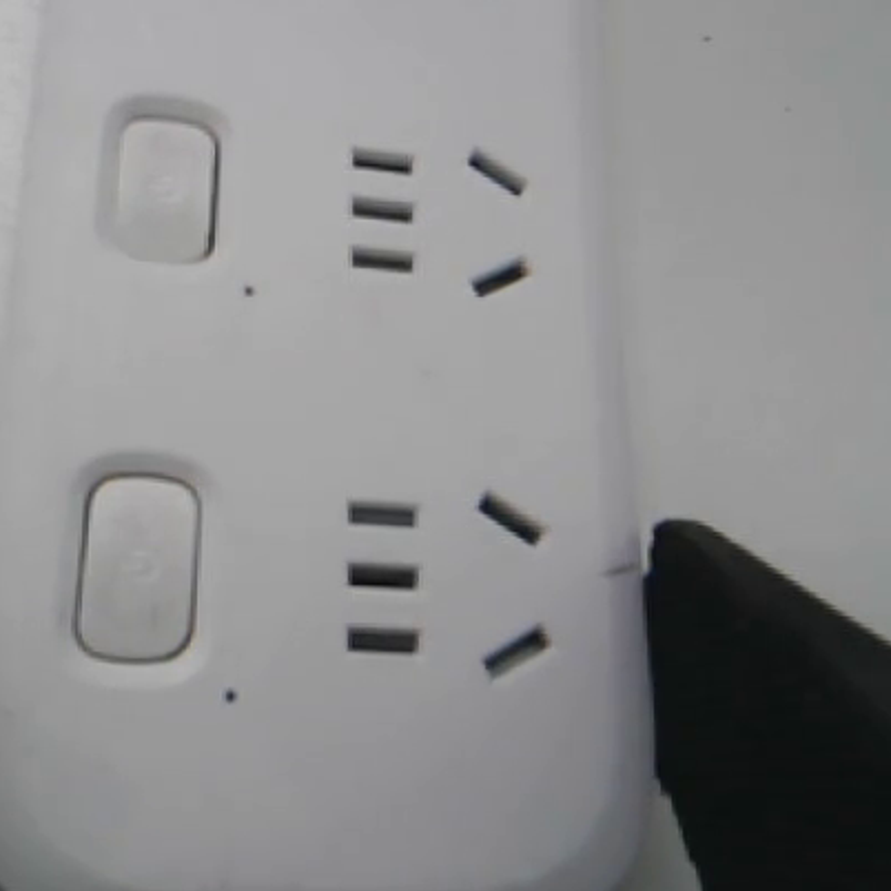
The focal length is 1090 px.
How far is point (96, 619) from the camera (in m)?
0.106
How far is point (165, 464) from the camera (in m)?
0.112
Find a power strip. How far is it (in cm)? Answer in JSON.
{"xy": [302, 674], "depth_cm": 10.8}
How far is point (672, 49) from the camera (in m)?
0.175
